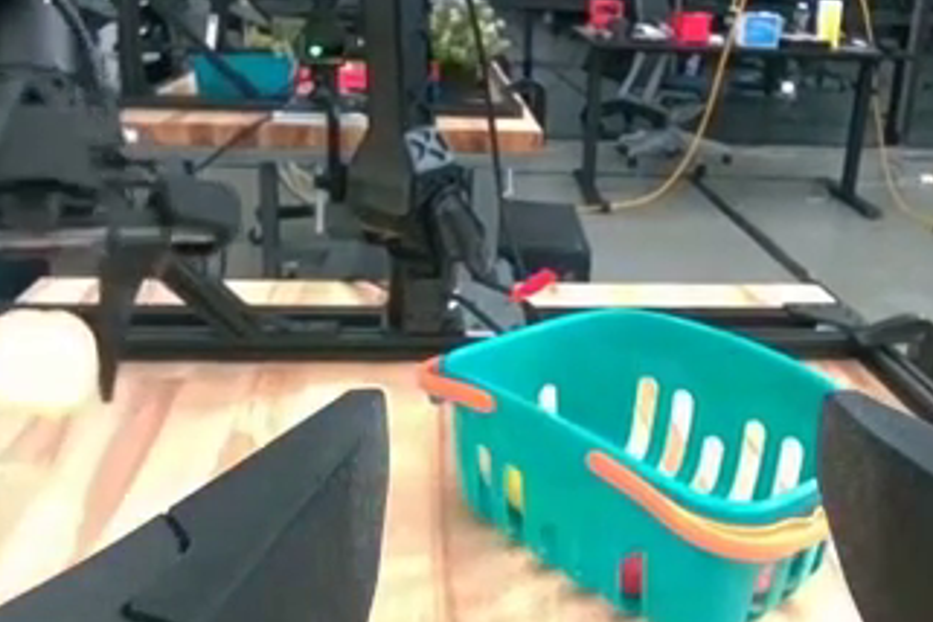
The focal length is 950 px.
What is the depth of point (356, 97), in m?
1.835
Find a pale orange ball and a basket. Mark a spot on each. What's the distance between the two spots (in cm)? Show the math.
Pale orange ball: at (36, 344), depth ~ 41.8 cm
Basket: at (675, 518), depth ~ 42.4 cm
Offset across the image ~ 29.6 cm
Depth offset = 42.4 - 41.8 = 0.6 cm
Straight-line distance = sqrt(offset across the image**2 + depth offset**2) = sqrt(29.6**2 + 0.6**2) = 29.6 cm
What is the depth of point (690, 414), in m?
0.603
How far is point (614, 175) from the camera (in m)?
4.960
